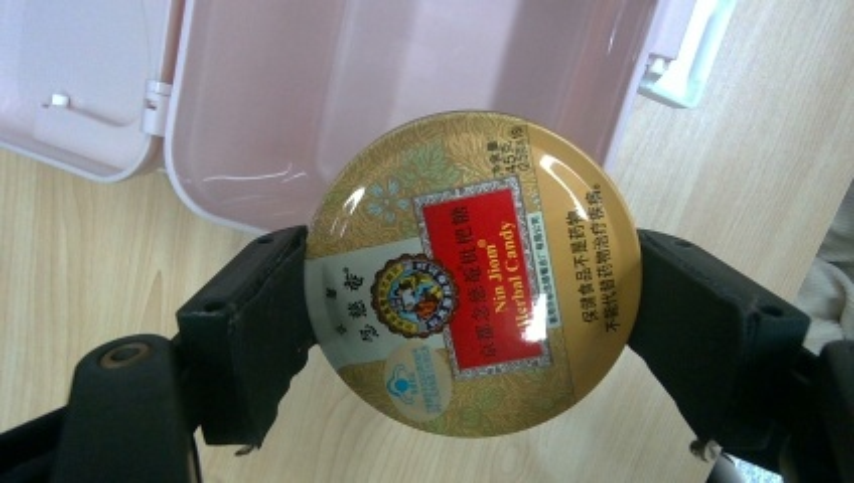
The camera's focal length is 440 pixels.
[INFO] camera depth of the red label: 86 millimeters
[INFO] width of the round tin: 68 millimeters
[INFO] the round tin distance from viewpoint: 87 millimeters
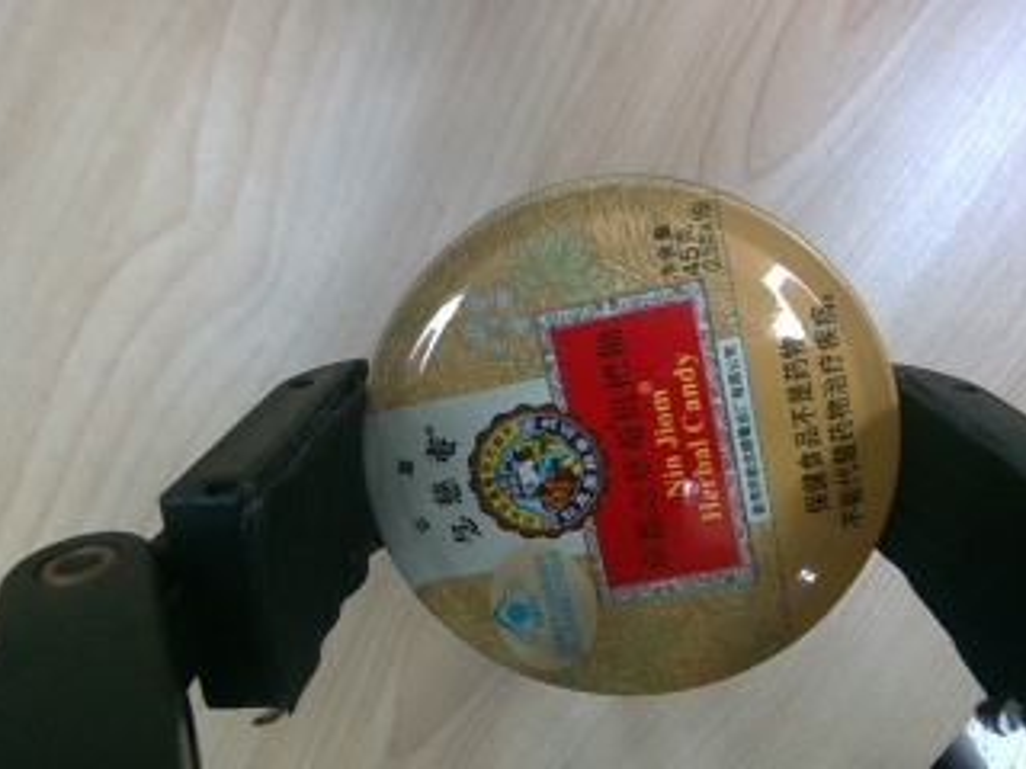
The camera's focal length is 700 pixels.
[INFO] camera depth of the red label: 86 millimeters
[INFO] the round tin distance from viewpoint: 87 millimeters
